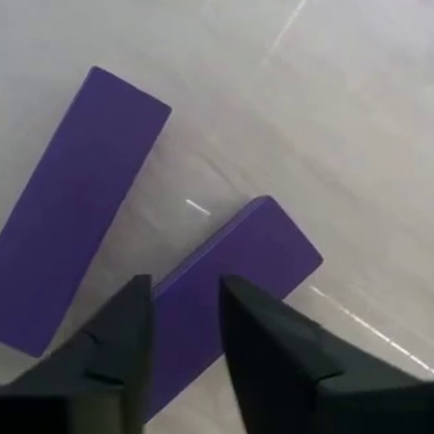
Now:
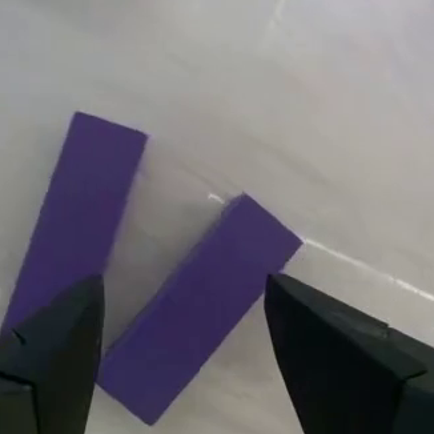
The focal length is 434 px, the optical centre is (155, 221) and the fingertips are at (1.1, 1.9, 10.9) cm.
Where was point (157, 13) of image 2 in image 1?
out of view
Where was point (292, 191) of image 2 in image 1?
[315, 201]
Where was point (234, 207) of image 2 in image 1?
[256, 208]
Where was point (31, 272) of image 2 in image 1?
[8, 247]
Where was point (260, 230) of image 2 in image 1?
[281, 239]
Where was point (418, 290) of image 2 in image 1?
[427, 336]
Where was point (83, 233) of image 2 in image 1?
[77, 210]
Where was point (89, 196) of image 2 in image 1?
[92, 167]
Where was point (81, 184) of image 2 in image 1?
[86, 152]
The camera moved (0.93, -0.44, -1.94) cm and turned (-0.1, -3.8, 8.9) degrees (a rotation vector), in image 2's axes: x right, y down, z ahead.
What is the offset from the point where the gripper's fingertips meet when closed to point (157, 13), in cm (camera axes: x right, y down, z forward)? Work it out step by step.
In image 1: out of view, so can't triangulate
Estimated depth ≈ 15.2 cm
Right of the camera = (x - centre x) * depth / focal length = (157 - 155) * 15.2 / 434 = 0.1 cm
Down from the camera = (y - centre y) * depth / focal length = (13 - 221) * 15.2 / 434 = -7.3 cm
Offset = (right, down, depth) - fingertips = (0.1, -7.3, 15.2) - (1.1, 1.9, 10.9) = (-1.0, -9.2, 4.3) cm
If I closed now, would that point be between the fingertips? no
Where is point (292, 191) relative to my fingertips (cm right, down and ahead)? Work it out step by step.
In image 1: (315, 201)
Lens distortion: small
Without the rotation = (315, 201) rotated by (0.1, 3.8, -8.9) degrees = (343, 172)
Shift in x = 343 - 292 = 51 px
Pixels from centre = 343 - 155 = 188 px
Depth = (focal length * move right - pixels from centre * move ahead) / shift = (434 * 0.93 - 188 * (-1.94)) / 51 = (403.62 - (-364.72)) / 51 = 768.34 / 51 = 15.1 cm
Right of the camera = (x - centre x) * depth / focal length = (292 - 155) * 15.1 / 434 = 4.8 cm
Down from the camera = (y - centre y) * depth / focal length = (191 - 221) * 15.1 / 434 = -1.0 cm
Offset = (right, down, depth) - fingertips = (4.8, -1.0, 15.1) - (1.1, 1.9, 10.9) = (3.7, -2.9, 4.2) cm
If I closed now, would that point be between the fingertips? no
